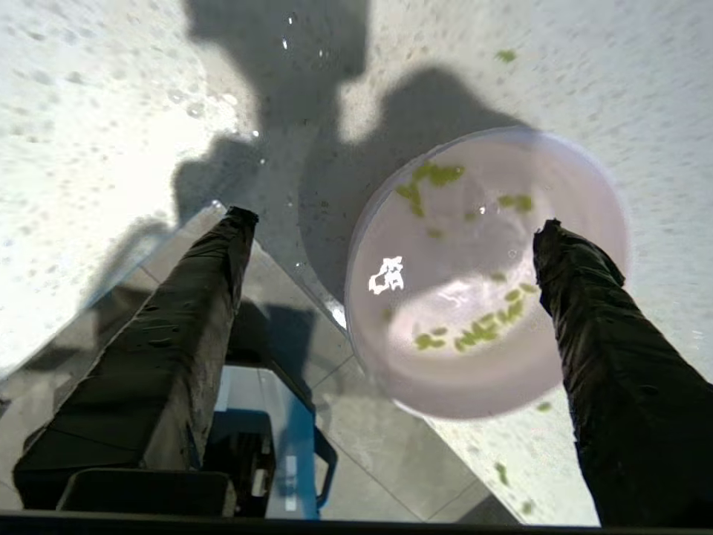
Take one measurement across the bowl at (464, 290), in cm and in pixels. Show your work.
Physical size ≈ 13.2 cm
Opposite edges: (397, 402), (558, 138)
Apparent size = √((558 - 397)² + (402 - 138)²) = 309 px
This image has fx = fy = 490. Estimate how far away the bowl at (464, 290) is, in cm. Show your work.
Distance from the camera = focal length · physical size / apparent size = 490 · 13.2 / 309 = 20.9 cm
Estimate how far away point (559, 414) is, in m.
0.296
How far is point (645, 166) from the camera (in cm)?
25.8
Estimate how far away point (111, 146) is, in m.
0.185
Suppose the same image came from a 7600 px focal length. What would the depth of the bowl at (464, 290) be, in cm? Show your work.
Distance from the camera = focal length · physical size / apparent size = 7600 · 13.2 / 309 = 324.7 cm
